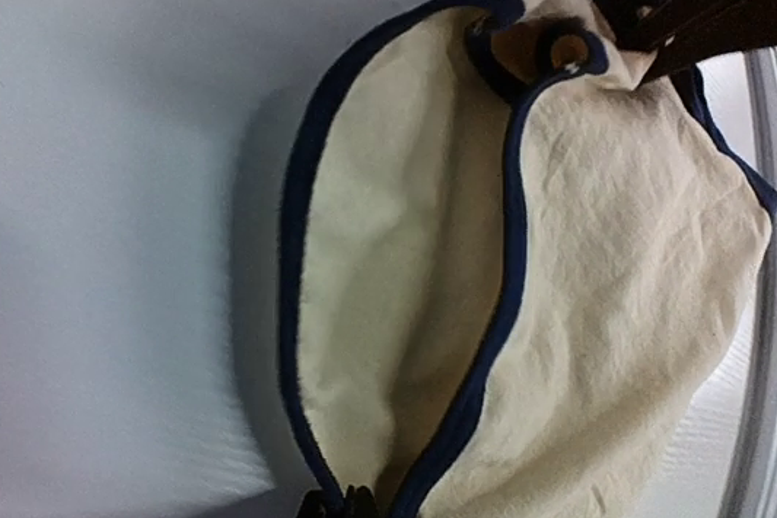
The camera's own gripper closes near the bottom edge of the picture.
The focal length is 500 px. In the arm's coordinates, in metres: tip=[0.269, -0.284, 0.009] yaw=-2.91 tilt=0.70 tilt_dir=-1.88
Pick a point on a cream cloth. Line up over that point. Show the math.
Cream cloth: at (521, 267)
Going straight down, the gripper lands at: (327, 505)
Error right in the picture ≈ 0.048 m
Error up in the picture ≈ 0.052 m
Picture right, in the arm's axes = (cos(yaw), sin(yaw)) = (cos(-2.91), sin(-2.91)) = (-0.973, -0.230)
Picture up, in the arm's axes = (-sin(yaw), cos(yaw)) = (0.230, -0.973)
Move = error right × picture right + error up × picture up = 0.048 × (-0.973, -0.230) + 0.052 × (0.230, -0.973) = (-0.035, -0.062) m
Goal = tip + move = (0.269, -0.284) + (-0.035, -0.062) = (0.234, -0.346) m
Length of the move = √((-0.035)² + (-0.062)²) = 0.071 m
Lined up before the move (within 0.02 m)? 0.071 ≥ 0.02, so no
